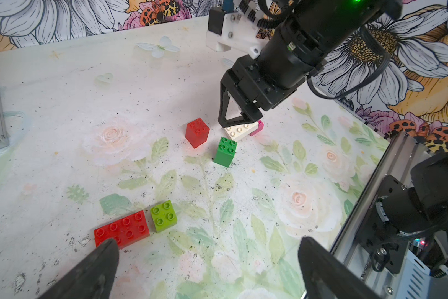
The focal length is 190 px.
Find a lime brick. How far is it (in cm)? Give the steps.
Position in the image: (164, 215)
Endpoints: (153, 220), (175, 212)
Span in pixels = sqrt((175 - 153)^2 + (220 - 212)^2) = 23 px
Real span ≈ 3.1 cm
Distance from the camera = focal length * real span / span in pixels = 190 * 3.1 / 23 = 25.6 cm
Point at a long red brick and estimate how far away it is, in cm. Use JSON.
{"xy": [123, 228], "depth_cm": 24.7}
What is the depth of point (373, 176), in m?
0.408
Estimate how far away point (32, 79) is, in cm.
38.2
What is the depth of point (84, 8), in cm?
48.0
